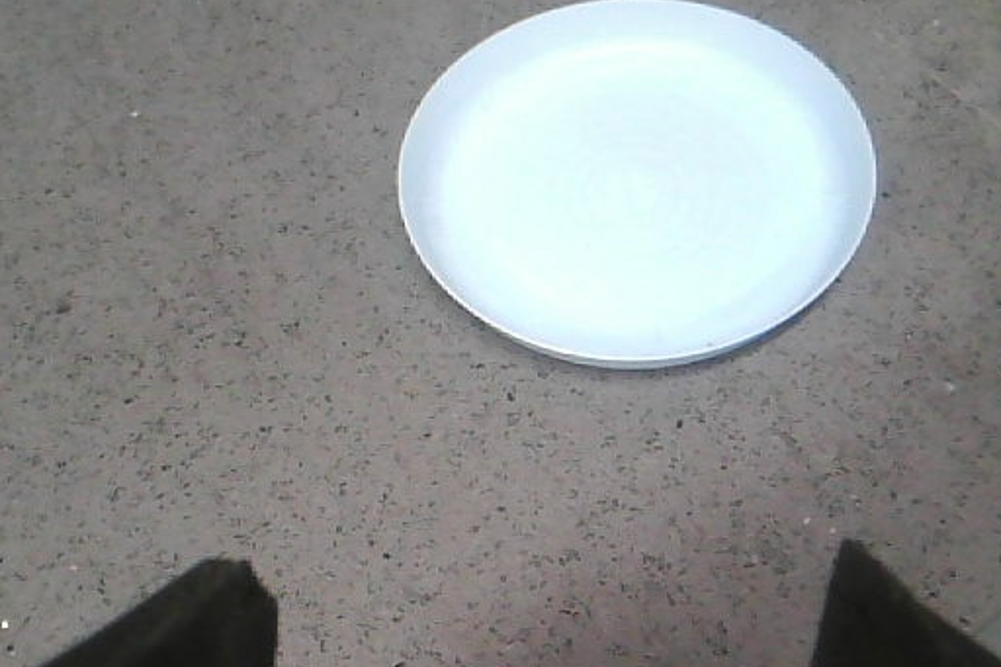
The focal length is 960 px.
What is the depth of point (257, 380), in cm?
35.6
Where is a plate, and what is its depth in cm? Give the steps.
Position in the image: (636, 175)
Edges: (399, 182), (874, 182)
Apparent span = 874 − 399 = 475 px
Actual span ≈ 18.1 cm
Distance = focal length × actual span ÷ apparent span = 960 × 18.1 ÷ 475 = 36.6 cm
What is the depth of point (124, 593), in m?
0.319
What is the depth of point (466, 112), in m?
0.400
